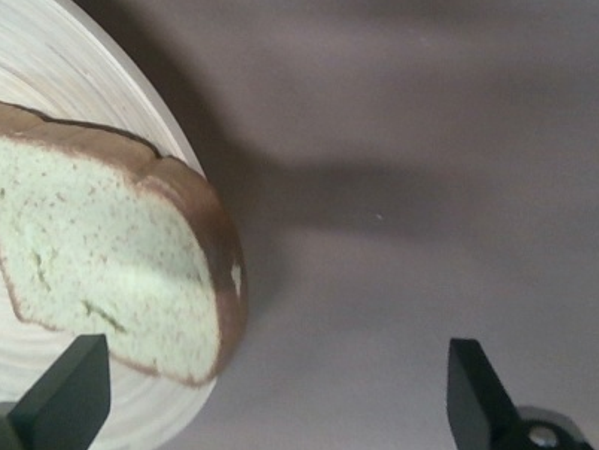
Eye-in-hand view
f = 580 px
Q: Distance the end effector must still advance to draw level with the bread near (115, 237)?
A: 6.9 centimeters.
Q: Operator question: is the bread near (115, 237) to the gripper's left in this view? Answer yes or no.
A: Yes.
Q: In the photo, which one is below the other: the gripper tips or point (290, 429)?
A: Point (290, 429).
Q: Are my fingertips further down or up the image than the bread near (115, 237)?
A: Down.
